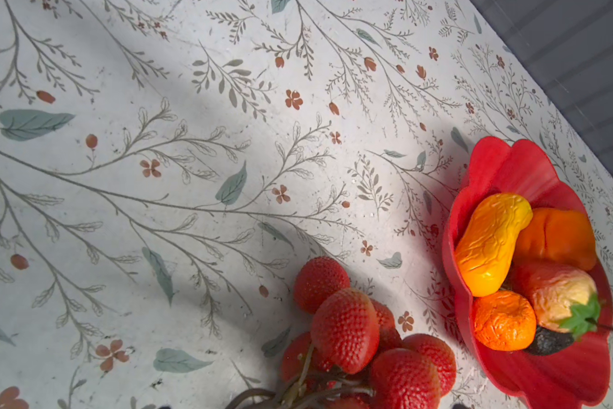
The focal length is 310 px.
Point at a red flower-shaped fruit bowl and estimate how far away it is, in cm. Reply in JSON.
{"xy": [558, 383], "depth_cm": 29.3}
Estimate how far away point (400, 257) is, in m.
0.273
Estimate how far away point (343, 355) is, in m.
0.148
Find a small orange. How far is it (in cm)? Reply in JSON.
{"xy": [503, 314], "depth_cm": 26.6}
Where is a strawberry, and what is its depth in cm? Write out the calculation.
Pixel: (344, 329)
Edges: (318, 310), (377, 347)
Apparent span = sqrt((377 - 318)**2 + (347 - 310)**2) = 70 px
True span ~ 3.4 cm
Distance from the camera = focal length * true span / apparent span = 310 * 3.4 / 70 = 15.1 cm
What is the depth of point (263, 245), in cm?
21.6
